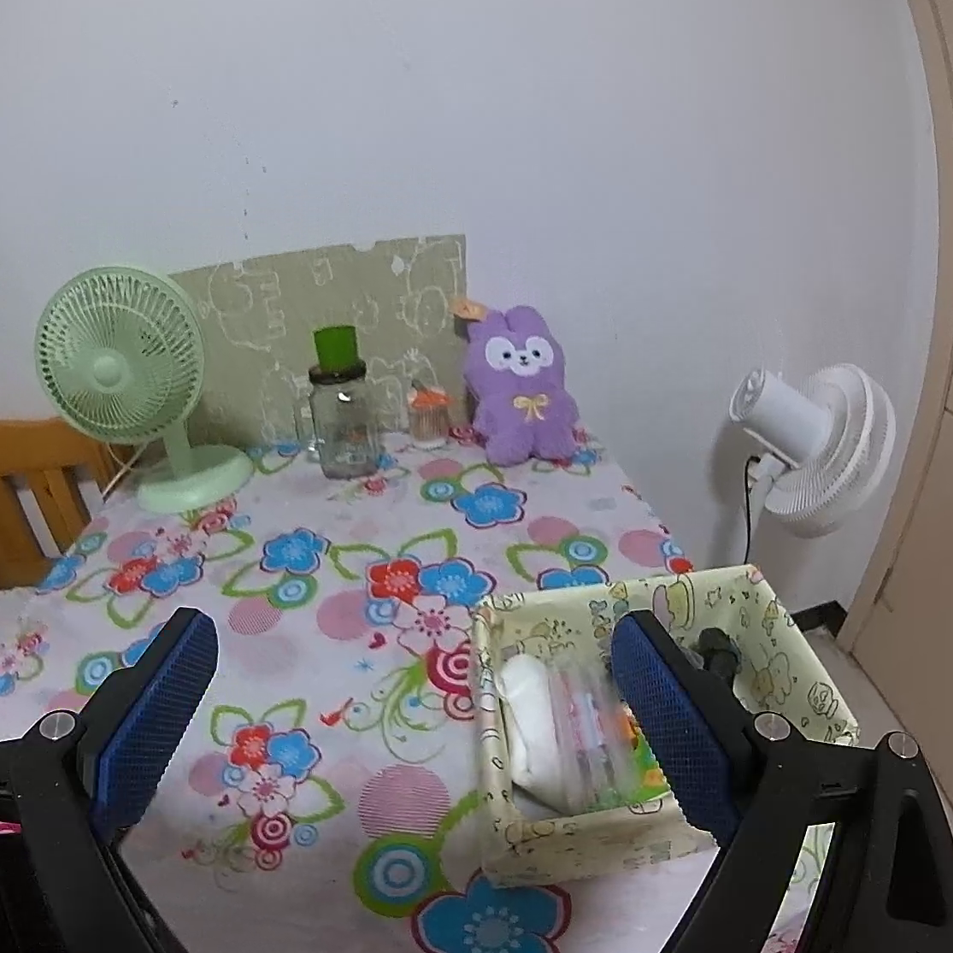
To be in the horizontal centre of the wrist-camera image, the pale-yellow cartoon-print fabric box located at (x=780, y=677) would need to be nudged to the left.
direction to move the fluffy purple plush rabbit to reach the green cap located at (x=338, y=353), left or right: left
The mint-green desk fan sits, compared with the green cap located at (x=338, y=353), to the left in the photo.
